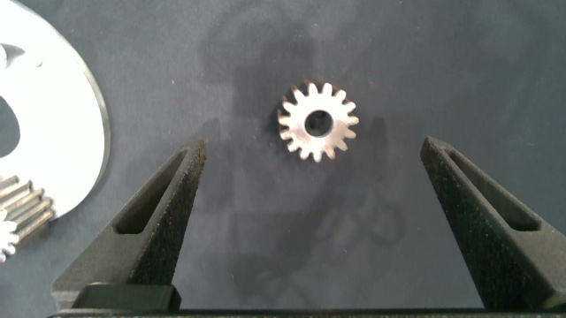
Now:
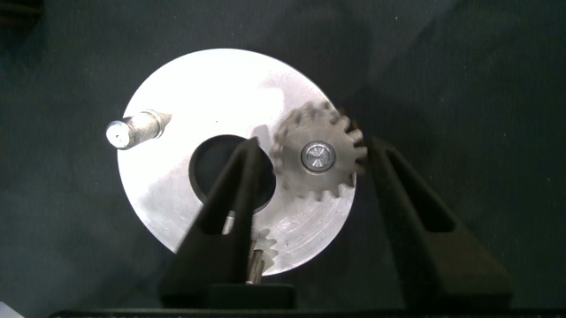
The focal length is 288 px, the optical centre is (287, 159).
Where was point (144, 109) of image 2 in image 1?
out of view
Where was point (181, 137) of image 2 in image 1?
out of view
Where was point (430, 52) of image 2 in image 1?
out of view
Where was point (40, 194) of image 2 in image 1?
out of view
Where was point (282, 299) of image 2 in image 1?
on the gripper
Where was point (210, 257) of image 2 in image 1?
on the gripper
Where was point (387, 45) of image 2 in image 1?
out of view
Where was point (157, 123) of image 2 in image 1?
out of view
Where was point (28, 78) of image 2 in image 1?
out of view
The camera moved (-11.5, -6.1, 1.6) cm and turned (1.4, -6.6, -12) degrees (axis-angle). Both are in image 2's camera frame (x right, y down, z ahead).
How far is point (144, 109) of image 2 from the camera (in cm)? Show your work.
In image 1: out of view, so can't triangulate
Depth by eye ~ 15.4 cm
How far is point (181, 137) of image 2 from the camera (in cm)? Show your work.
In image 1: out of view, so can't triangulate
Depth by eye ~ 15.7 cm
